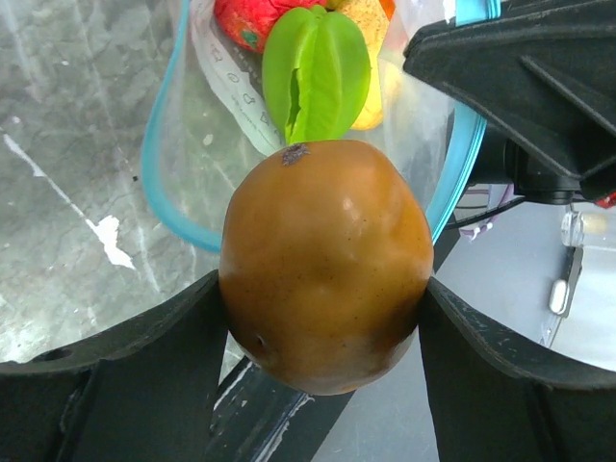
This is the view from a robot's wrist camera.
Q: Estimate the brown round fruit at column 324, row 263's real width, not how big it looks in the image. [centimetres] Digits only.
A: 6.2
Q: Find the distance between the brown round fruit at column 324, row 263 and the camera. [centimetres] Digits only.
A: 10.6
